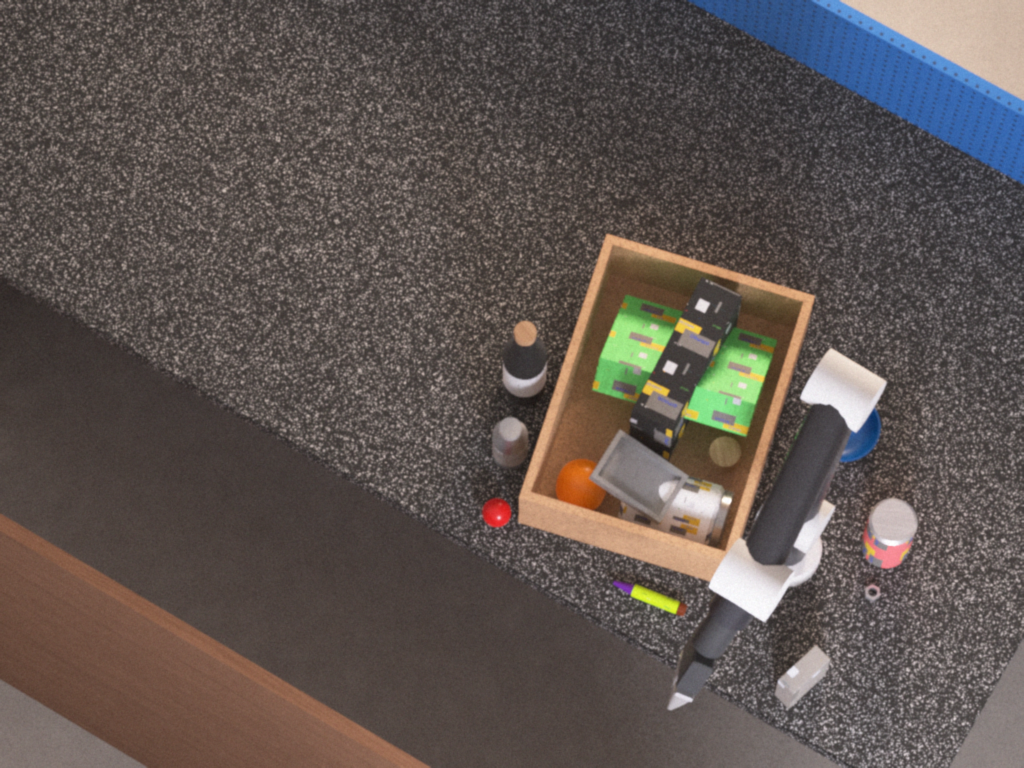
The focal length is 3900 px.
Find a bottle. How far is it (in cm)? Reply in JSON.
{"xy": [524, 366], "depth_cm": 529.8}
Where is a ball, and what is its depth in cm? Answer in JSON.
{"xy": [496, 512], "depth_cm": 535.4}
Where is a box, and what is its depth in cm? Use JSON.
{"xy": [802, 676], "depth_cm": 523.1}
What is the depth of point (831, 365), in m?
4.849
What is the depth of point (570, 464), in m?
5.349
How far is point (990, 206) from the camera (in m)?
5.539
